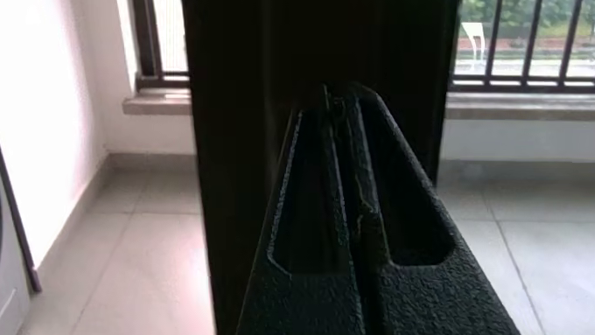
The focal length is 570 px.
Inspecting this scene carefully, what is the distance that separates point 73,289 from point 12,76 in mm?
597

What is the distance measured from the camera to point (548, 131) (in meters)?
1.993

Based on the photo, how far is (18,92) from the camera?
1496 mm

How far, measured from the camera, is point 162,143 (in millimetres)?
2086

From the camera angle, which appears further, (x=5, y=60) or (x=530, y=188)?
(x=530, y=188)

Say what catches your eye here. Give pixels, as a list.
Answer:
- recessed plate (323, 20)

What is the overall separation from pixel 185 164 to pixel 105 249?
462 mm

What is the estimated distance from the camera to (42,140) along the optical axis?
1640 mm

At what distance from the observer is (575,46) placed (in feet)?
6.846

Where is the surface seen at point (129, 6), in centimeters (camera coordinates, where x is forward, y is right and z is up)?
(198.7, -61.5, 58.2)

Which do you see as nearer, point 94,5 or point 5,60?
point 5,60

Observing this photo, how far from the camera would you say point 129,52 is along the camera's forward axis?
199.8 centimetres

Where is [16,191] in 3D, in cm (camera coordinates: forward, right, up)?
(149.7, -75.2, -6.2)

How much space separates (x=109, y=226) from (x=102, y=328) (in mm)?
391

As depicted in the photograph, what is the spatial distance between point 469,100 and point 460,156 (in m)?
0.204

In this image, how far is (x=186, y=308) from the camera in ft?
4.977

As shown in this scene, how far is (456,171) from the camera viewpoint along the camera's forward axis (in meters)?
2.019
